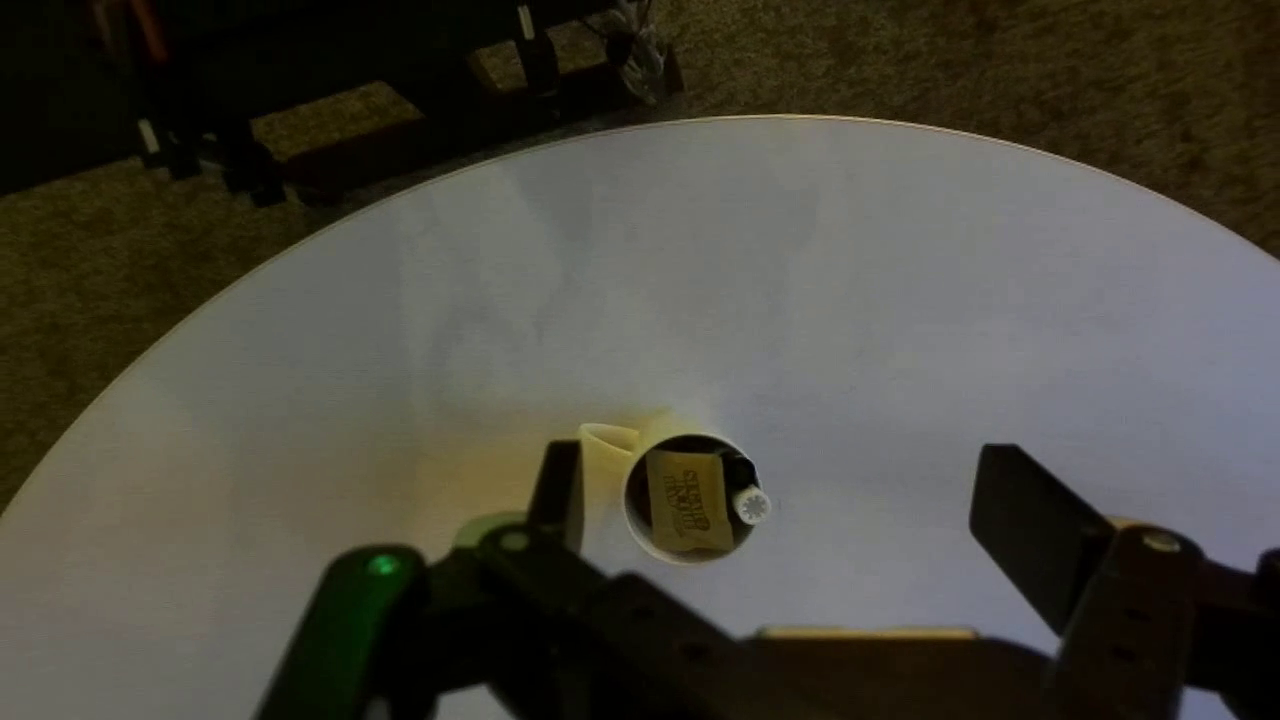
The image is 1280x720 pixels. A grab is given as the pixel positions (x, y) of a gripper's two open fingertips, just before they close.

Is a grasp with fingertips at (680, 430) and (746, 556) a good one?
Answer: Yes

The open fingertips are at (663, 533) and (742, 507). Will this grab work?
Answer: No

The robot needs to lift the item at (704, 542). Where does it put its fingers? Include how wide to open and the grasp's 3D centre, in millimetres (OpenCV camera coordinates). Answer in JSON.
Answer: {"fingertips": [[685, 429], [701, 577]], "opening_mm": 87, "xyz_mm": [28, 79, 411]}

